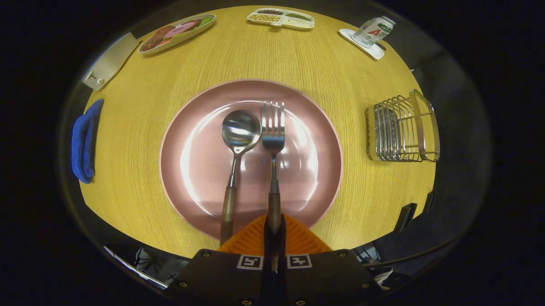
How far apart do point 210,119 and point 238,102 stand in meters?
0.038

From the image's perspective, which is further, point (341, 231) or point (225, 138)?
point (341, 231)

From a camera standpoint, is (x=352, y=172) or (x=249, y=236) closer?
(x=249, y=236)

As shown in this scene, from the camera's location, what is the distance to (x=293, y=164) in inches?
6.50

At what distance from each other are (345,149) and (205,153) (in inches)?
7.00

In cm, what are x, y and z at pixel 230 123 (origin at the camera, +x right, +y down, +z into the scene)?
(-4.3, -3.4, 14.2)

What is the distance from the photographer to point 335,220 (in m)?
0.175

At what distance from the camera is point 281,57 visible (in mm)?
189

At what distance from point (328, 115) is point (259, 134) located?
10.5 centimetres

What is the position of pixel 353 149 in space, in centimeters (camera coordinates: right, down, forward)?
(11.4, -0.7, 18.6)

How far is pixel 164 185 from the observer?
121 millimetres

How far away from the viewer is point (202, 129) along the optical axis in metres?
0.150

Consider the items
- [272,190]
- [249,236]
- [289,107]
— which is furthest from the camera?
[289,107]

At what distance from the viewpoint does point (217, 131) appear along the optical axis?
155mm

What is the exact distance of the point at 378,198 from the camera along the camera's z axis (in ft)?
0.613

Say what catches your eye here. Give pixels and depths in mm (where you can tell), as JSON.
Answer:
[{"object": "chrome wire cutlery holder", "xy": [401, 129]}, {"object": "round pink plate", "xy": [183, 127], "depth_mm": 137}, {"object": "matching brown handle", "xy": [228, 206], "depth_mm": 133}, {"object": "white divided tray", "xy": [281, 18]}]

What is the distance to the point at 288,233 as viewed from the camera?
9.8 centimetres

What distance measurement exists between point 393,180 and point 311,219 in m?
0.182
